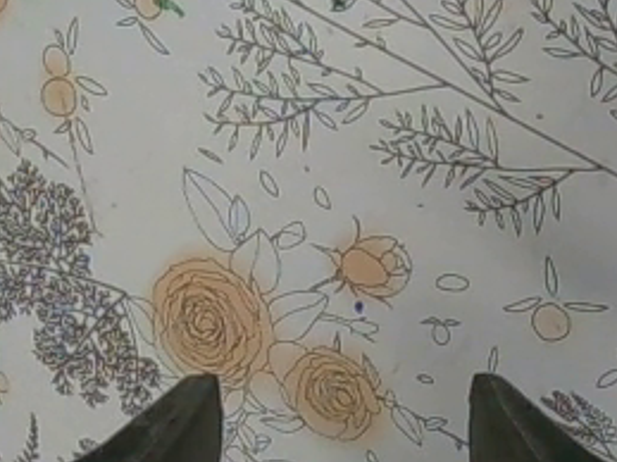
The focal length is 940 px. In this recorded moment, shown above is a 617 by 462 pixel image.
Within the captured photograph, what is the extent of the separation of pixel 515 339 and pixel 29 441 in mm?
175

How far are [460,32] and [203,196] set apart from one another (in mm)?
85

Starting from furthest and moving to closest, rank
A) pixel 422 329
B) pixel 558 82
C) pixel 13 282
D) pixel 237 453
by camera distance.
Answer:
pixel 13 282, pixel 237 453, pixel 422 329, pixel 558 82

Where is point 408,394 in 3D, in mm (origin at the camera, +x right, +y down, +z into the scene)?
(26, 43, 242)

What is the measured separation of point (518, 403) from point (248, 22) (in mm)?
142

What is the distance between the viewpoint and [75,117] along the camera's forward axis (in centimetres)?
27.2

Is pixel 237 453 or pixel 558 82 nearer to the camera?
pixel 558 82

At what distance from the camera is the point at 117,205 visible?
0.273 m

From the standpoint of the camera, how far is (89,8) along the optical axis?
261 mm

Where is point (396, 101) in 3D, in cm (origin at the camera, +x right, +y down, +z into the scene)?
(2.1, -3.1, 22.5)

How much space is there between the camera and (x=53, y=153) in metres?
0.279

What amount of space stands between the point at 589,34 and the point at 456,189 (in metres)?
0.047

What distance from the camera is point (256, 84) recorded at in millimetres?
242

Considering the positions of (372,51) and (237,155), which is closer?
(372,51)

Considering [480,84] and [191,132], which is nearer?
[480,84]

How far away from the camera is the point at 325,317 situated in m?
0.248

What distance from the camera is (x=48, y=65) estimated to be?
0.272 meters

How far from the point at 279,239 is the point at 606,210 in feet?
0.281

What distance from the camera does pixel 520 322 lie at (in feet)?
0.730

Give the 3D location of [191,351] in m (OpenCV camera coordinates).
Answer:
(-0.034, 0.035, 0.272)

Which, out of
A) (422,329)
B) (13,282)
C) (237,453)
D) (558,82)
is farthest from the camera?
(13,282)

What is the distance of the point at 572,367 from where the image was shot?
0.219 m

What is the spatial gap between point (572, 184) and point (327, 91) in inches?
2.53
